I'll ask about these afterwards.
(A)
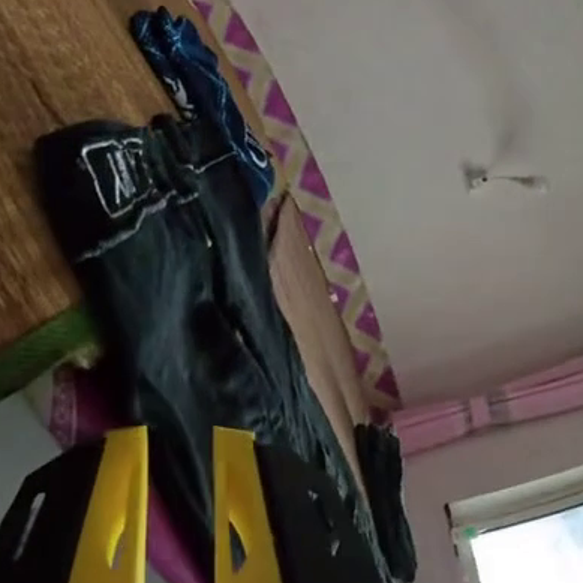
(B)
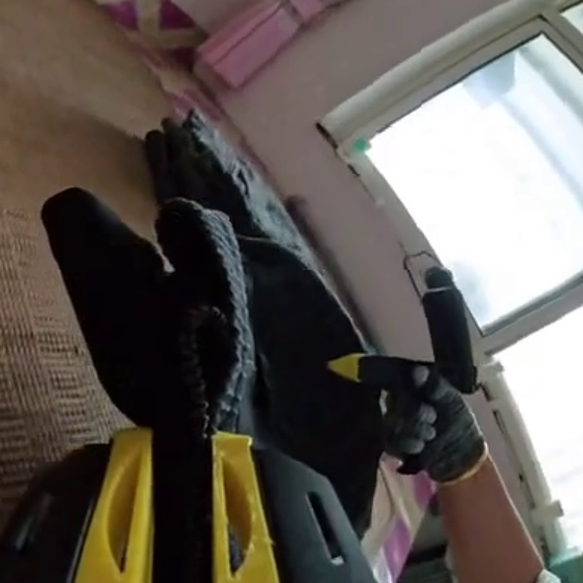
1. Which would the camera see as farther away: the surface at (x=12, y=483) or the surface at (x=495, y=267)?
the surface at (x=495, y=267)
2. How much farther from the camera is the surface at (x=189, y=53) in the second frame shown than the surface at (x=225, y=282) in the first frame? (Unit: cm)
171 centimetres
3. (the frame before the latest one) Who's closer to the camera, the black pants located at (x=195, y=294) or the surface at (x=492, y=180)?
the black pants located at (x=195, y=294)
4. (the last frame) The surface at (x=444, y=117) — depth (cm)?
195 centimetres
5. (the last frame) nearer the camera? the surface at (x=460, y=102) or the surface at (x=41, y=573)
the surface at (x=41, y=573)
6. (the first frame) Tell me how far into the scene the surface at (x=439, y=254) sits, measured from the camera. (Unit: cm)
267 centimetres
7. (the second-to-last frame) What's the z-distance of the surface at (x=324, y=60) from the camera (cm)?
227 centimetres
